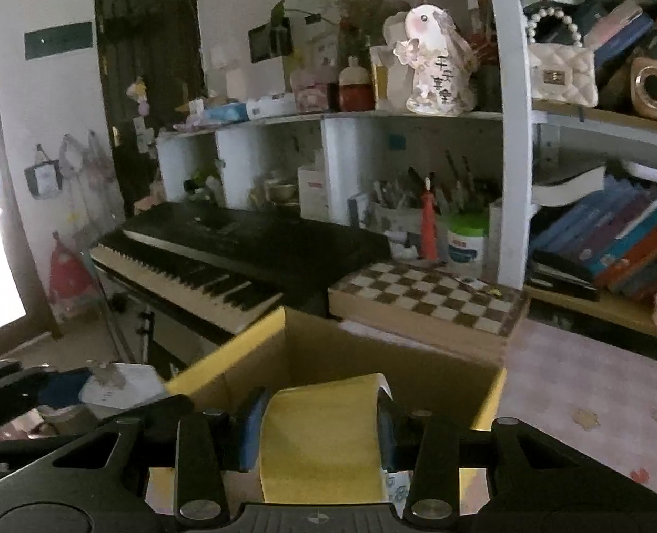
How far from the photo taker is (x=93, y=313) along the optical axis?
7.042 feet

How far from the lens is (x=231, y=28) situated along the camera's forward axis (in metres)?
1.127

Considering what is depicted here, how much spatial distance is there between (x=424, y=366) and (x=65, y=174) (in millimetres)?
2362

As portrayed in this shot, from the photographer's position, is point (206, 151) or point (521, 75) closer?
point (521, 75)

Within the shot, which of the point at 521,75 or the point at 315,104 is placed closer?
the point at 521,75

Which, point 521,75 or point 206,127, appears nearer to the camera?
point 521,75

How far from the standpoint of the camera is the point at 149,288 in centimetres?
75.6

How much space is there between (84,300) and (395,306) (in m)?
2.257

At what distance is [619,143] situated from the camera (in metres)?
0.541

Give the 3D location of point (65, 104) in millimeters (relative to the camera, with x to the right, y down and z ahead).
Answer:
(-1541, -1011, 1806)

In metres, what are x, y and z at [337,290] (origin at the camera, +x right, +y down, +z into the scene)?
(0.013, 0.036, 0.592)

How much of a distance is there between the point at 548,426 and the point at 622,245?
1.086 ft

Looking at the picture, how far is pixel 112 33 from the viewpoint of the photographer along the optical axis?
173.7cm

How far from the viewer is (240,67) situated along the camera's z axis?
1.143 metres

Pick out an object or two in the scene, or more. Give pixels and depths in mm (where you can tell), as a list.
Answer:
- charger (120,384)
- pink tablecloth (619,400): 361 mm
- checkered board (427,295): 551 mm
- open box (491,400): 257 mm

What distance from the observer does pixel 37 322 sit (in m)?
1.938

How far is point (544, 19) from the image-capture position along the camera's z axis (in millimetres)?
415

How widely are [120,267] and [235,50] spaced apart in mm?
803
